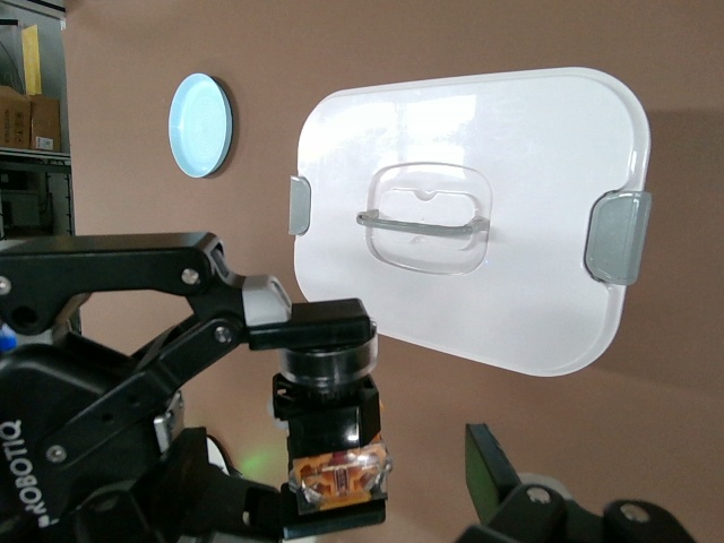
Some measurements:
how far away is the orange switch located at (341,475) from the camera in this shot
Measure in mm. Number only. 125
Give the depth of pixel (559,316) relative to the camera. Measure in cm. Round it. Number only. 33
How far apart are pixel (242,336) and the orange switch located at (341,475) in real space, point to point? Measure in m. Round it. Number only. 0.05
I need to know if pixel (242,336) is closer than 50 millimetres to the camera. no
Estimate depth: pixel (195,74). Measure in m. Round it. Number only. 0.78
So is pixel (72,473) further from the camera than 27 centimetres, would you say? no
